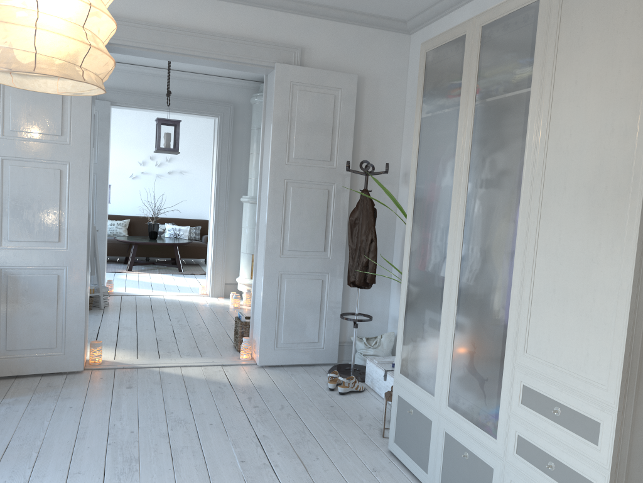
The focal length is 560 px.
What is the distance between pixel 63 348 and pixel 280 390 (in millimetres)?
1554

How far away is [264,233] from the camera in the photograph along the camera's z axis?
4381 millimetres

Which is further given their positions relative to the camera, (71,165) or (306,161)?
(306,161)

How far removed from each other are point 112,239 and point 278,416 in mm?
7304

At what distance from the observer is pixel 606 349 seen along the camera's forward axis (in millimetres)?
1695

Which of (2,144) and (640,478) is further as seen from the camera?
(2,144)

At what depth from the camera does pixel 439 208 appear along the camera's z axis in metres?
5.13

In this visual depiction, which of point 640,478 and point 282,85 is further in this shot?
point 282,85

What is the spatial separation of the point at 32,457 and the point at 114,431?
44cm

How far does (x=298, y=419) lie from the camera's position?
3408mm

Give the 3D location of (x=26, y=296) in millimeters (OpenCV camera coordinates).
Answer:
(-1991, 302, 3761)

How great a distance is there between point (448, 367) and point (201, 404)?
175cm

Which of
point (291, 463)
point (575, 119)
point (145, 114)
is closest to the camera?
point (575, 119)

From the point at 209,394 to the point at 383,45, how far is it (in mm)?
3014

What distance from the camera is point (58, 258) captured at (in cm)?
383

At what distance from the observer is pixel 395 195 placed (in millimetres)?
4701

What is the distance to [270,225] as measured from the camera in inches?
169

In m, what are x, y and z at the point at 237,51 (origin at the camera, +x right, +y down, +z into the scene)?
(-0.62, -1.48, 4.13)

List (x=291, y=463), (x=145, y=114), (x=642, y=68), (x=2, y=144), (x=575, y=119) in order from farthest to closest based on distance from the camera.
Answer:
(x=145, y=114), (x=2, y=144), (x=291, y=463), (x=575, y=119), (x=642, y=68)

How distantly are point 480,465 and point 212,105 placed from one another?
5.84 metres

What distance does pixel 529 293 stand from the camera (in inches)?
79.6

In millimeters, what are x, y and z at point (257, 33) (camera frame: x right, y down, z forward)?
(-480, -1645, 4194)

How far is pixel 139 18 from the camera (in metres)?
3.92
